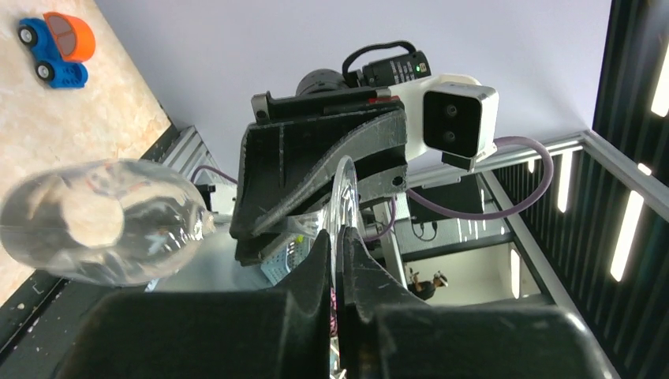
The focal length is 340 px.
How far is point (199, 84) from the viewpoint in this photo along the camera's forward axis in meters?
0.782

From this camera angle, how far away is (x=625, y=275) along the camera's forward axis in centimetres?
279.2

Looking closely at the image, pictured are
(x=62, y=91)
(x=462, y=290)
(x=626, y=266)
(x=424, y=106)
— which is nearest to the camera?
(x=424, y=106)

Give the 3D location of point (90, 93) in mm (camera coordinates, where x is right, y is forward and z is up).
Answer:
(-416, 561, 160)

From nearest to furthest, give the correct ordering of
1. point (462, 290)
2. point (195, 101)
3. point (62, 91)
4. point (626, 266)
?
point (62, 91)
point (195, 101)
point (626, 266)
point (462, 290)

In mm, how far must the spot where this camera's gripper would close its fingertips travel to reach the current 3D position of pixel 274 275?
905

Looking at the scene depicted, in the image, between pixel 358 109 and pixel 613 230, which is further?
pixel 613 230

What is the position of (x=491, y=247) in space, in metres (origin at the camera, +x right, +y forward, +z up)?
(1.972, 4.433, -0.756)

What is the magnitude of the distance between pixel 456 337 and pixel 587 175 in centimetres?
379.0

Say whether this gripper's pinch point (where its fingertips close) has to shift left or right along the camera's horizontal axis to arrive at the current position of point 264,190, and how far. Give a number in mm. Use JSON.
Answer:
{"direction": "left", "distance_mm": 41}

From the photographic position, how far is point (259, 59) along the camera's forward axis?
29.40 inches

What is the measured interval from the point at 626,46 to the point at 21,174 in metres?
3.102

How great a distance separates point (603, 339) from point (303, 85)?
429.5 centimetres

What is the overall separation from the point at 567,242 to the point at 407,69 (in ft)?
13.682

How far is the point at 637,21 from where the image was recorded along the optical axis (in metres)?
2.135

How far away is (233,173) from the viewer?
929 millimetres

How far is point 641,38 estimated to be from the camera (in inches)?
83.41

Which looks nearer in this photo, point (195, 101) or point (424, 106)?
point (424, 106)

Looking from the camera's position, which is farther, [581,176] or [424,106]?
[581,176]

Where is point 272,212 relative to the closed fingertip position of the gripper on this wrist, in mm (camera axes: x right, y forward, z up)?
(-33, 19, 8)

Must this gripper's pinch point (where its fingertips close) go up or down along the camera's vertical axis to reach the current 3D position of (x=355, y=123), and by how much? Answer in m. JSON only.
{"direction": "up", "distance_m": 0.060}

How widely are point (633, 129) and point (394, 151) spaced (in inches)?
114.36

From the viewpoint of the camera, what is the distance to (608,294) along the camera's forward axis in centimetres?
308.7

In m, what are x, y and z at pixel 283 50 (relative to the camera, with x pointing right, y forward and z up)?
(-0.122, 0.735, 0.301)

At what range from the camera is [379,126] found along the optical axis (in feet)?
0.669

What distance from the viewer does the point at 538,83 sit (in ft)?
2.488

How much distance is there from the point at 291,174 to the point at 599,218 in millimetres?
3670
